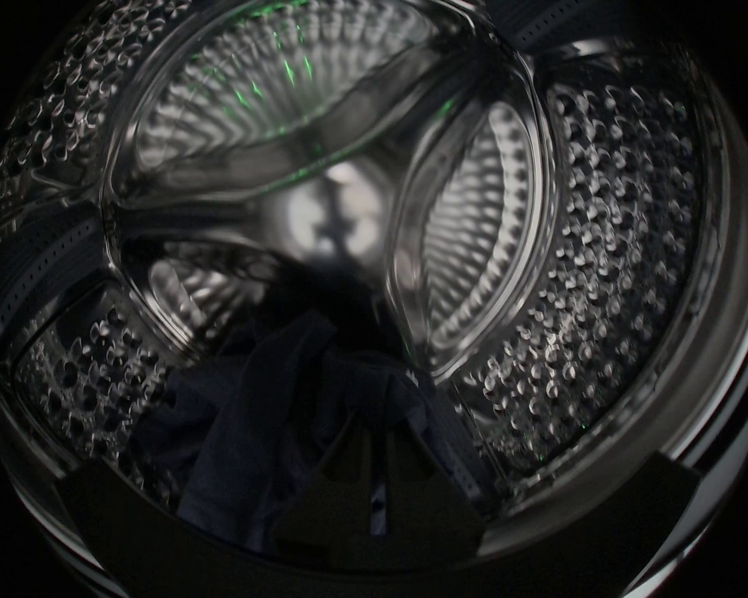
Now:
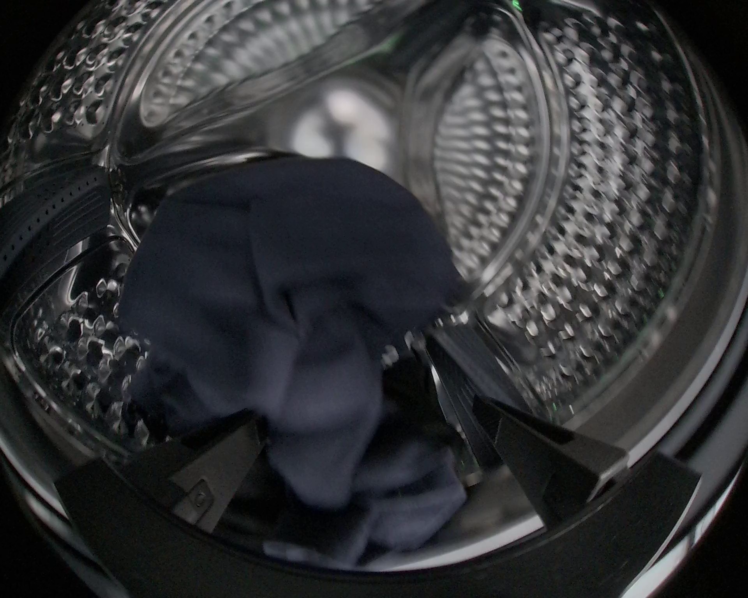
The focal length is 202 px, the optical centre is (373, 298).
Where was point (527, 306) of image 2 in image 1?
[501, 377]
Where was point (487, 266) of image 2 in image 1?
[465, 334]
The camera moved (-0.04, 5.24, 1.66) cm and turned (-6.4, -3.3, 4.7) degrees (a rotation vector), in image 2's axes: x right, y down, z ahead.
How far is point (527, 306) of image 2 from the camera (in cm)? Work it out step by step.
Match in image 1: (501, 377)
Lens distortion: too large to triangulate
Estimated depth ~ 20.6 cm
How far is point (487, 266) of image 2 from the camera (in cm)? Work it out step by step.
Match in image 1: (465, 334)
Lens distortion: too large to triangulate
Estimated depth ~ 24.5 cm
